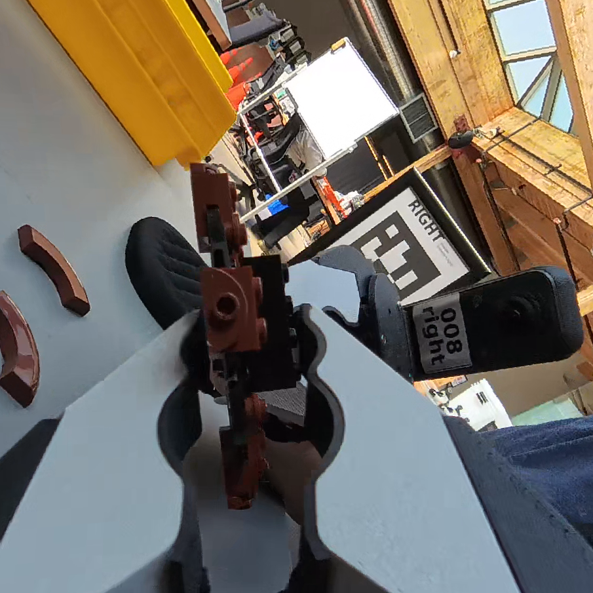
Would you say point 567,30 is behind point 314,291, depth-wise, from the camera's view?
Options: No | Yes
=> Yes
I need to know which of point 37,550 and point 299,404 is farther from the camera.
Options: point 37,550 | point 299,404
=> point 299,404
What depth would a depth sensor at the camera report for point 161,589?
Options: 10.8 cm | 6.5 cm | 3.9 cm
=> 6.5 cm
